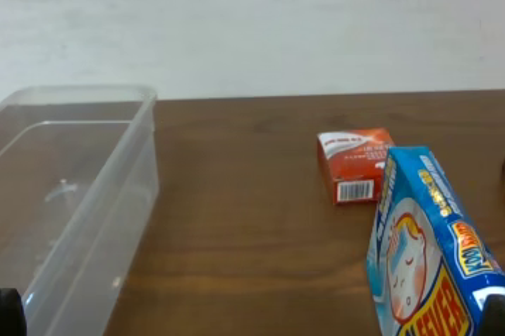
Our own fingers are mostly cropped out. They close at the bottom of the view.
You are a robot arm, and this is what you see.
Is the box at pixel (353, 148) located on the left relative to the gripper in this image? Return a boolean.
False
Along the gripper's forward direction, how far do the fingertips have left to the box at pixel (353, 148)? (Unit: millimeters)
About 316 mm.
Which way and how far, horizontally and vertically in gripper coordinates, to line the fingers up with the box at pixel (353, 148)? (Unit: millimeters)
Right: 93 mm / down: 93 mm.
